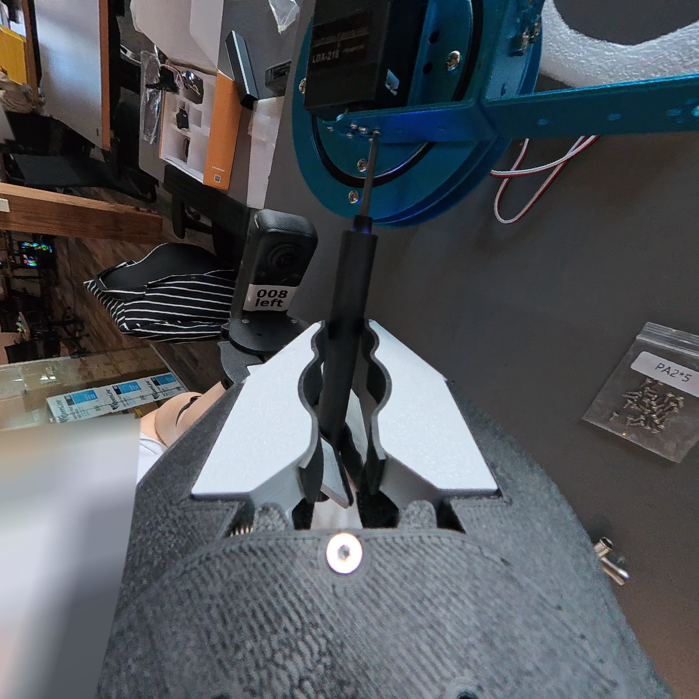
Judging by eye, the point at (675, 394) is 14.3 cm from the camera.
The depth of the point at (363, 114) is 11.5 cm.
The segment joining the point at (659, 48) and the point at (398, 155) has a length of 11.4 cm.
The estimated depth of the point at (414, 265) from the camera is 21.8 cm.
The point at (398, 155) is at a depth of 13.4 cm.
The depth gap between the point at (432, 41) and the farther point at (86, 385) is 269.8 cm.
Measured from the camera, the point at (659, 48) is 12.2 cm away.
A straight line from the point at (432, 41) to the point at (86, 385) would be 374.4 cm long.
